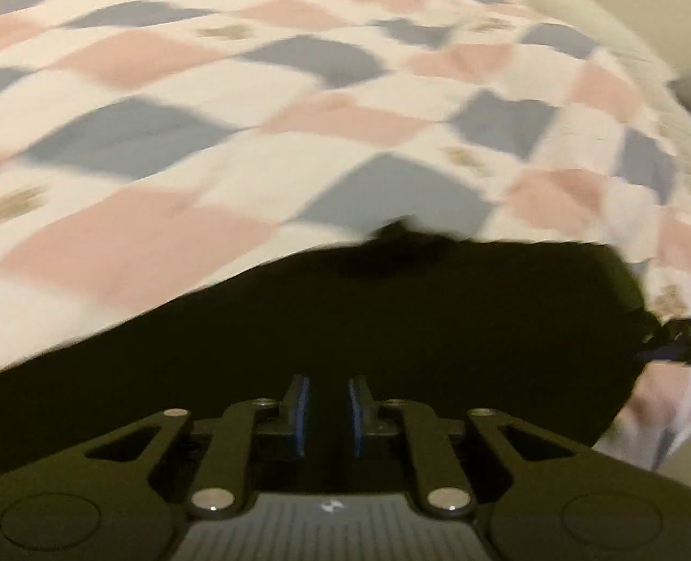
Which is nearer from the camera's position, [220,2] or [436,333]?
[436,333]

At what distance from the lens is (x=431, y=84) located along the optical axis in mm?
468

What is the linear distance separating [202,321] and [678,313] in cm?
49.4

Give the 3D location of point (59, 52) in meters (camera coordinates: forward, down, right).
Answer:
(0.354, -0.298, -0.363)

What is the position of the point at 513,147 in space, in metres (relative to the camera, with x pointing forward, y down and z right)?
(0.417, -0.154, 0.193)

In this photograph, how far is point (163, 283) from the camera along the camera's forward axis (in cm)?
25.1

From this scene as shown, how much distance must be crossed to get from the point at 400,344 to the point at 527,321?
0.12 meters

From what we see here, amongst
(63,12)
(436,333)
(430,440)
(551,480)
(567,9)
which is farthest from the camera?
(567,9)

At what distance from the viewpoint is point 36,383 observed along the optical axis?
0.585 feet

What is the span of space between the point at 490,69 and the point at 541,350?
37.5 centimetres

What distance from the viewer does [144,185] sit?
0.29 meters

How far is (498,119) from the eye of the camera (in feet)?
1.43

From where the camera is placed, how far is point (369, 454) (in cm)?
9.5

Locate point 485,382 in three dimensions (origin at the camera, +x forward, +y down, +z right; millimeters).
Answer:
(256, 69, 95)

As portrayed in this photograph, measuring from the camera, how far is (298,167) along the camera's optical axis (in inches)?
13.64

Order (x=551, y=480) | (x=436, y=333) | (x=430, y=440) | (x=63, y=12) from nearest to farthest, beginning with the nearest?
(x=551, y=480) → (x=430, y=440) → (x=436, y=333) → (x=63, y=12)

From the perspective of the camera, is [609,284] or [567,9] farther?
[567,9]

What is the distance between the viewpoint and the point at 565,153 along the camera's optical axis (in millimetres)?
400

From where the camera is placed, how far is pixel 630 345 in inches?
12.47

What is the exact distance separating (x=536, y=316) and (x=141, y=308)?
0.966ft

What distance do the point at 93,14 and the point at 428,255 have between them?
1.948 ft

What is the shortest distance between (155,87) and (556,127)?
45.9 cm

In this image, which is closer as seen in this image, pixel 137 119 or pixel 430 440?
pixel 430 440
